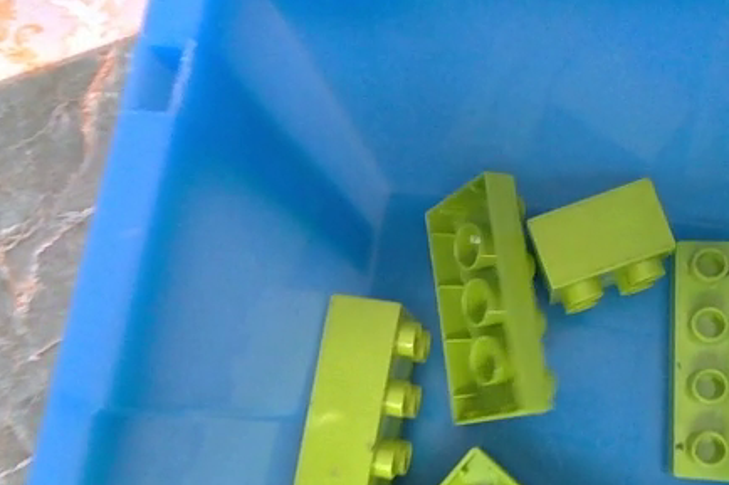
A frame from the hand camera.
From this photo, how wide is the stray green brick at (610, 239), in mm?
32 mm.
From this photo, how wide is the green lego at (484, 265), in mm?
26 mm.
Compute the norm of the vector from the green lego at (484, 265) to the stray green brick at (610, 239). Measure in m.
0.032 m.
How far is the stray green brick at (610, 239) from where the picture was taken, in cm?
16.2 cm.
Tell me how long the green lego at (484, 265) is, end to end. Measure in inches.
2.4 in.
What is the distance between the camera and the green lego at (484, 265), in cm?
17.3 cm.
